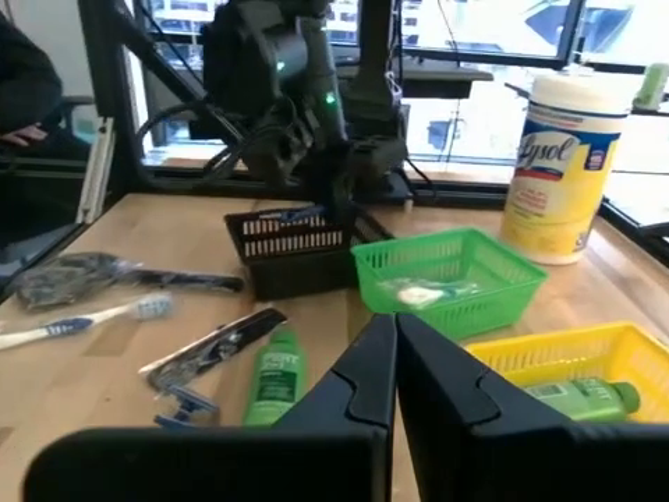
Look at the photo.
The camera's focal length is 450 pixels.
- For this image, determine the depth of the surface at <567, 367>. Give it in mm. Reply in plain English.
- I'd say 331mm.
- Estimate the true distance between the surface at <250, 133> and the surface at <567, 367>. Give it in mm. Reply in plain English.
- roughly 309mm
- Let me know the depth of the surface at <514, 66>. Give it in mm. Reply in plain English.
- The surface at <514, 66> sits about 3195mm away.
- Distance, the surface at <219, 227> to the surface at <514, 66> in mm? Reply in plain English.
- roughly 3251mm
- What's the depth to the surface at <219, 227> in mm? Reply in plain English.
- 587mm, roughly.
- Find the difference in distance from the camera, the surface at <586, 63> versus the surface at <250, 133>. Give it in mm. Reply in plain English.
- Close to 2810mm.
